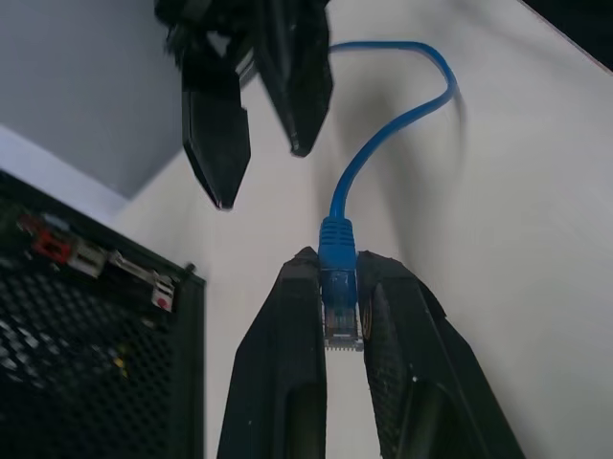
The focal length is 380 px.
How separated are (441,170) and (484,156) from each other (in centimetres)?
2.2

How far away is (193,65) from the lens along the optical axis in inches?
6.30

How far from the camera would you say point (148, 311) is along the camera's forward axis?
256 mm

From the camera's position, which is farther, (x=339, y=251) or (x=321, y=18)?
(x=321, y=18)

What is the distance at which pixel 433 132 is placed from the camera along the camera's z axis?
0.213m

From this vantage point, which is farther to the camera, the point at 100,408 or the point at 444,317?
the point at 100,408

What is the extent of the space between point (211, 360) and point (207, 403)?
0.031 m

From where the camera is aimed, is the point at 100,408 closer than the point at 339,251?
No

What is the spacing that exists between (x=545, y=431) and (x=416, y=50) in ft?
0.775

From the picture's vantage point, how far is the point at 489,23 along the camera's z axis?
0.227 meters

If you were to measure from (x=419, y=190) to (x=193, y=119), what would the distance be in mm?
118

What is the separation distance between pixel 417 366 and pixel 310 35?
0.341ft

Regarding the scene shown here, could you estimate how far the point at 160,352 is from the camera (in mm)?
239

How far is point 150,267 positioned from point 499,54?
0.894ft

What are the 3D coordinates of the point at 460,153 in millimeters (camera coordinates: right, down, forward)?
(79, -40, 192)

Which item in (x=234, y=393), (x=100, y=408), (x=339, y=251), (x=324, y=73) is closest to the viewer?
(x=234, y=393)

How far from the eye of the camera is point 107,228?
280 millimetres

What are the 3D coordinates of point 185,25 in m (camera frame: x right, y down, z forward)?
(-0.049, -0.084, 0.152)

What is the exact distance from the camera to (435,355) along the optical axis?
2.46 inches

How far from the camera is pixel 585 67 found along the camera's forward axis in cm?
16.6

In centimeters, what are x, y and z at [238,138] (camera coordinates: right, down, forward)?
(-2.8, -3.9, 15.9)

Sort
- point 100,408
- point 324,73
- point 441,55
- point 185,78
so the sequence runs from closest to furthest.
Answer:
point 324,73 → point 185,78 → point 100,408 → point 441,55

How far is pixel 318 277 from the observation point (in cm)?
8.6
